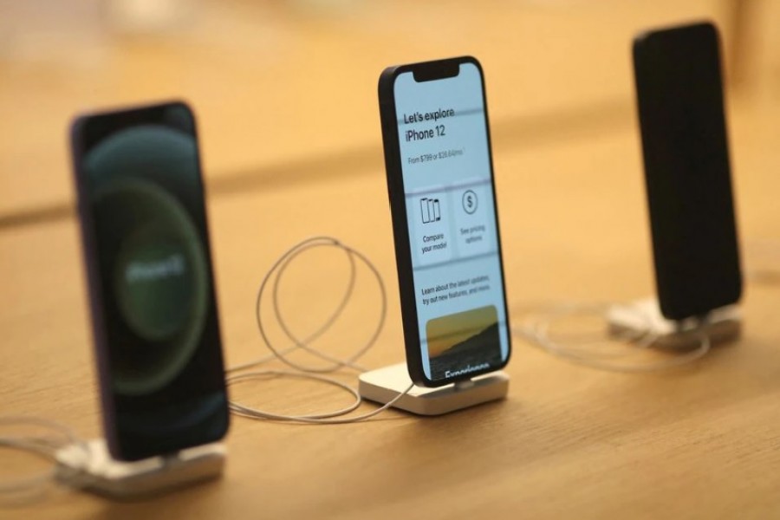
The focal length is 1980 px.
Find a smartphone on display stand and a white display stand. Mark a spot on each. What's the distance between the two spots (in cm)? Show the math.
Smartphone on display stand: at (149, 279), depth ≈ 80.1 cm
White display stand: at (139, 471), depth ≈ 81.8 cm
Difference in the image plane ≈ 8.0 cm
Depth difference = 81.8 − 80.1 = 1.7 cm
Distance = √(difference in the image plane² + depth difference²) = √(8.0² + 1.7²) = 8.2 cm
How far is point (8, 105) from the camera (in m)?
1.37
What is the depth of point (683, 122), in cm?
99.1
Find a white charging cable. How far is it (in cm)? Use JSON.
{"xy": [602, 341], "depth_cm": 102.7}
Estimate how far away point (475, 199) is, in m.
0.91
